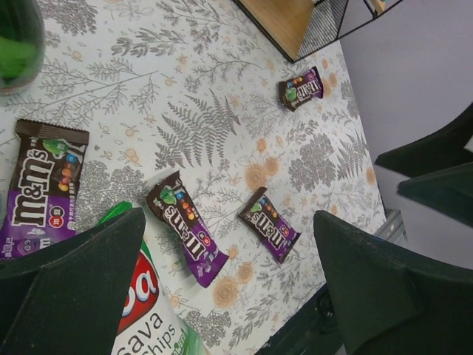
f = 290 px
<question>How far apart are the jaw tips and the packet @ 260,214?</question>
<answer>About 11.2 inches</answer>
